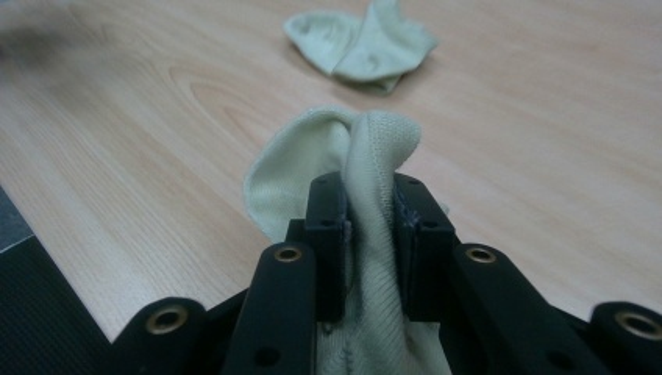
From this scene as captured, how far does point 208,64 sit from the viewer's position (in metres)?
0.255

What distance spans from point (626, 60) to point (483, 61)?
10.5 cm

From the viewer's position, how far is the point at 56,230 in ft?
0.585

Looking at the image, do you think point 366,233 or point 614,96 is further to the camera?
point 614,96

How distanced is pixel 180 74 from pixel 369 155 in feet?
0.689

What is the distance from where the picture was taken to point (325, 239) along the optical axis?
0.245 feet

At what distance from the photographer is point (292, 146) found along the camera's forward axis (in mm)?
105

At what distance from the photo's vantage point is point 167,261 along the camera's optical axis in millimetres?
167

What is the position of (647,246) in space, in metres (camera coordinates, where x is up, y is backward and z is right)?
(-0.029, -0.167, 0.157)

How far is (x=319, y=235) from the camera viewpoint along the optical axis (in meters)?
0.074

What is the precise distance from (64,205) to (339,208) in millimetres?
183

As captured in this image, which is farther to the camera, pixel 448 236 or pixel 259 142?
pixel 259 142

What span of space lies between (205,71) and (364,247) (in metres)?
0.217

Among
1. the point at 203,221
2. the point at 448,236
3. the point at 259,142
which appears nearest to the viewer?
the point at 448,236

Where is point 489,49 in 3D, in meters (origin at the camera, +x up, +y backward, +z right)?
(0.106, -0.258, 0.122)

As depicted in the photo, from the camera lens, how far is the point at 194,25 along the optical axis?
0.286 metres

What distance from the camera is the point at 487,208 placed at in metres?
0.180

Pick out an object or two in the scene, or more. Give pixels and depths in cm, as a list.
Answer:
- pale green sock [367,157]: 9.6 cm
